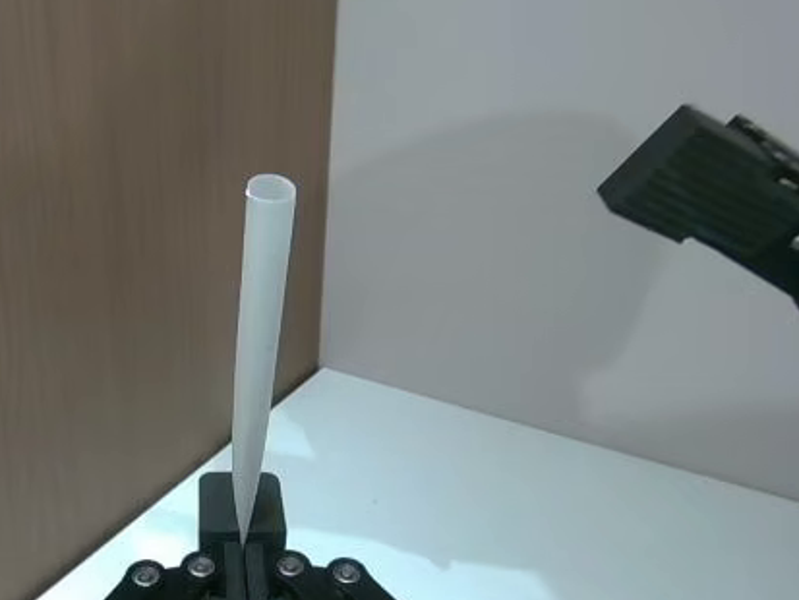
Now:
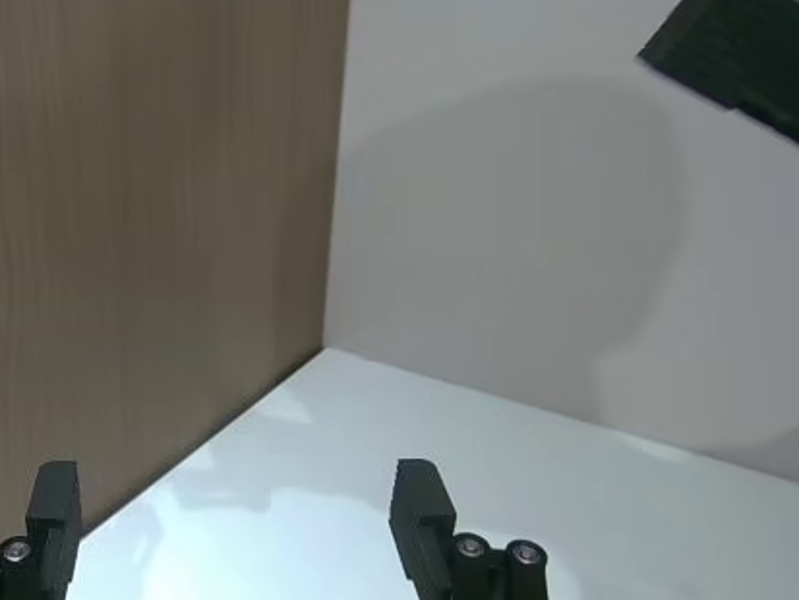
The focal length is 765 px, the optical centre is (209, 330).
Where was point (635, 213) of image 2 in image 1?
[618, 240]
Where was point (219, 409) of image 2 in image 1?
[218, 432]
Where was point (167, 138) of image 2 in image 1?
[159, 180]
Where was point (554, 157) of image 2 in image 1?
[538, 186]
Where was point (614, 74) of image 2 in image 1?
[593, 107]
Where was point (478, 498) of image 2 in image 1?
[468, 518]
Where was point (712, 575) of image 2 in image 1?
[694, 594]
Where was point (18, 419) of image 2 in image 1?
[20, 451]
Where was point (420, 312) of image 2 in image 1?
[414, 334]
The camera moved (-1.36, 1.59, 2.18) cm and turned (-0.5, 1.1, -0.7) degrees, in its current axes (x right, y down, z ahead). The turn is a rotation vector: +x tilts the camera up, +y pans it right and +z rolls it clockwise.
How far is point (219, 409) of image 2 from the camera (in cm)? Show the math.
In image 1: (218, 432)
Lens distortion: small
Corrected for the turn = (218, 432) rotated by (0.5, -1.1, 0.7) degrees = (202, 425)
Disparity in x = 202 − 219 = -17 px
Pixels from centre = 202 − 209 = -7 px
Depth = (focal length × move right − pixels from centre × move ahead) ÷ disparity = (765 × (-1.36) − (-7) × 2.18) ÷ (-17) = (-1040.4 − (-15.26)) ÷ (-17) = -1025.14 ÷ (-17) = 60.3 cm
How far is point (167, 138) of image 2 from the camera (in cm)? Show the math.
In image 1: (159, 180)
Lens distortion: small
Corrected for the turn = (159, 180) rotated by (0.5, -1.1, 0.7) degrees = (146, 172)
Disparity in y = 172 − 138 = 34 px
Pixels from centre = 172 − 330 = -158 px
Depth = (focal length × move down − pixels from centre × move ahead) ÷ disparity = (765 × 1.59 − (-158) × 2.18) ÷ 34 = (1216.35 − (-344.44)) ÷ 34 = 1560.79 ÷ 34 = 45.9 cm
